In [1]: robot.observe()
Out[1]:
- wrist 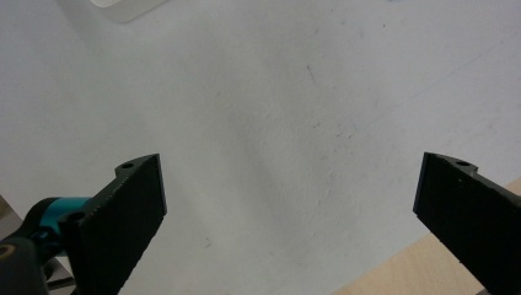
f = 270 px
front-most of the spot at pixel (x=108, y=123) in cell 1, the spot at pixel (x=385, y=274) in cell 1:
The spot at pixel (x=108, y=123) in cell 1.
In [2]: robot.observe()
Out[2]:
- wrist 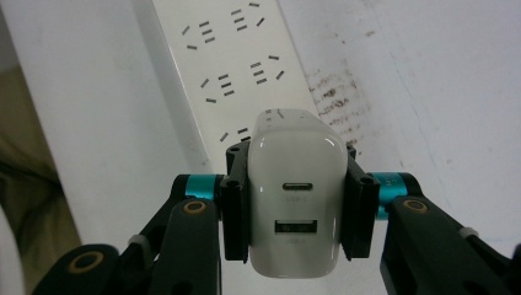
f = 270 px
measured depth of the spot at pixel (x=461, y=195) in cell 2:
21.4 centimetres.
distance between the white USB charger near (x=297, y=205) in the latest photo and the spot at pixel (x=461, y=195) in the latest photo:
20.1 centimetres.
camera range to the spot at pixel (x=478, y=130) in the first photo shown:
22.6 centimetres.
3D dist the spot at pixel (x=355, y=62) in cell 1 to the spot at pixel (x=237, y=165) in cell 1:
12.0 centimetres.
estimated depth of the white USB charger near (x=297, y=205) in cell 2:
8.4 centimetres.
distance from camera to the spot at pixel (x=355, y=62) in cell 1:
20.3 centimetres.
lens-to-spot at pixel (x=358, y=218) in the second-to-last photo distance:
22.5 centimetres.
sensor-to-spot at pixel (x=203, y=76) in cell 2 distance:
19.5 centimetres.
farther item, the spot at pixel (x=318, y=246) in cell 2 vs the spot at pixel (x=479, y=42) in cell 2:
The spot at pixel (x=479, y=42) in cell 2.
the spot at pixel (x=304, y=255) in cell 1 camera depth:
22.4 centimetres.
